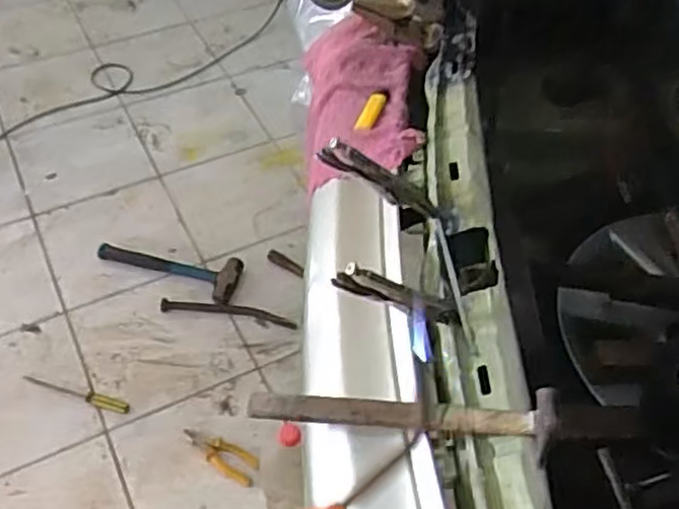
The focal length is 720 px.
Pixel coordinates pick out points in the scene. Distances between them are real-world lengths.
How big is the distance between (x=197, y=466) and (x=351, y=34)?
0.80 metres

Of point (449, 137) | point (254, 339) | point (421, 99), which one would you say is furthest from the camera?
point (254, 339)

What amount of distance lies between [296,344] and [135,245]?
1.462 feet

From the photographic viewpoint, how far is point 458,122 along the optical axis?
0.90m

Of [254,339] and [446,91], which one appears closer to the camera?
[446,91]

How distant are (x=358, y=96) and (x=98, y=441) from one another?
0.81 metres

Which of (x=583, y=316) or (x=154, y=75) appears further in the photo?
(x=154, y=75)

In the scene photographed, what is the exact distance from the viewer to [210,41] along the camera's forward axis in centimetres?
229.3

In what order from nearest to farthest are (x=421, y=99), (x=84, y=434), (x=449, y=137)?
(x=449, y=137)
(x=421, y=99)
(x=84, y=434)

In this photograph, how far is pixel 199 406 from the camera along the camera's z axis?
1419 mm

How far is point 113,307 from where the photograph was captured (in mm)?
1565

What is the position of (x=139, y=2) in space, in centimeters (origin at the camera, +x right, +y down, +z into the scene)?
(-64.8, -81.8, 235.1)

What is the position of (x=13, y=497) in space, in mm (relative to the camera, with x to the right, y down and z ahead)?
(-572, 427, 1274)

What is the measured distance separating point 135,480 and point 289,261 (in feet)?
1.82

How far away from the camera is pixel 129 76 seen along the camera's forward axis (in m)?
2.13

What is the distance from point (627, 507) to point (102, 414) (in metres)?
0.98

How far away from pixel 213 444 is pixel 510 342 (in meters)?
0.82

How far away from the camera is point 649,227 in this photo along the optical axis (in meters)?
1.14

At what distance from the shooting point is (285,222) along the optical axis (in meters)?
1.73

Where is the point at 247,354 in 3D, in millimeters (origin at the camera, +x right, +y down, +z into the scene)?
(-190, 206, 1495)

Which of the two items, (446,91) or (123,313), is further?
(123,313)

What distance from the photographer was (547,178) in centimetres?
117.7

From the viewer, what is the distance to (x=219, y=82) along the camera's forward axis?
2123mm
